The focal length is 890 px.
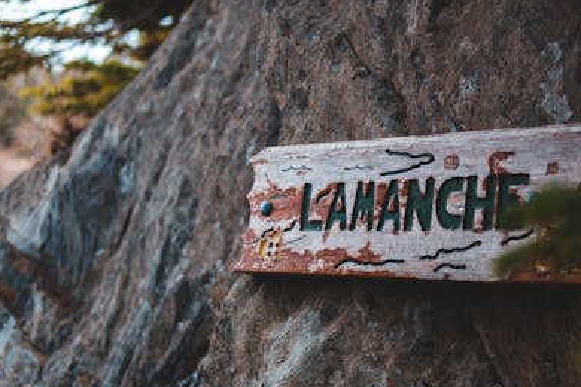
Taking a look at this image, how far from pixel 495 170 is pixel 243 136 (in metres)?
1.55

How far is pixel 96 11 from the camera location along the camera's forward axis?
6345 millimetres

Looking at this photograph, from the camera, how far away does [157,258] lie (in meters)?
3.92

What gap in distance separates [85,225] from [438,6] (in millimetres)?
2358

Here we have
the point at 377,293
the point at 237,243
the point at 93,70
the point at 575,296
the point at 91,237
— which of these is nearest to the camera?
the point at 575,296

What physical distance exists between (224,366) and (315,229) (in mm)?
729

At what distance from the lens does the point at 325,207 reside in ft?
9.04

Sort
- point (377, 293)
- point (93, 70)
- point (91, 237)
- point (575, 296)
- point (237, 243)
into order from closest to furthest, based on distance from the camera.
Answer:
point (575, 296), point (377, 293), point (237, 243), point (91, 237), point (93, 70)

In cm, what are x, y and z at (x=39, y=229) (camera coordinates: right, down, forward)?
(-133, 19, 470)

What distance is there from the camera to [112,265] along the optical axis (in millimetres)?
4353

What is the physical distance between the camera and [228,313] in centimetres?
325

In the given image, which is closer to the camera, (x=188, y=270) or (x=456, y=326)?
(x=456, y=326)

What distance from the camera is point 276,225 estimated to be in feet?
9.48

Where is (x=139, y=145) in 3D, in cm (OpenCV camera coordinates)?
(-76, -24, 449)

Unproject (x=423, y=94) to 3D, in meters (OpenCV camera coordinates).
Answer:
(0.44, -0.32, 2.92)

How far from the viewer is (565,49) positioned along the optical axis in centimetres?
254

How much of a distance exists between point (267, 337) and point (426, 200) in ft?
2.77

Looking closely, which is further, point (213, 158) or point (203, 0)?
point (203, 0)

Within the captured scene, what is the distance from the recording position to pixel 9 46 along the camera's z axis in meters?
6.53

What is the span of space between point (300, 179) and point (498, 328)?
78 cm

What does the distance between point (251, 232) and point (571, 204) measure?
1.76 meters

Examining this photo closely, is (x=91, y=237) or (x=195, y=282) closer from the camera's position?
(x=195, y=282)

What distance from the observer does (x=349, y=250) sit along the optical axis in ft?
8.72
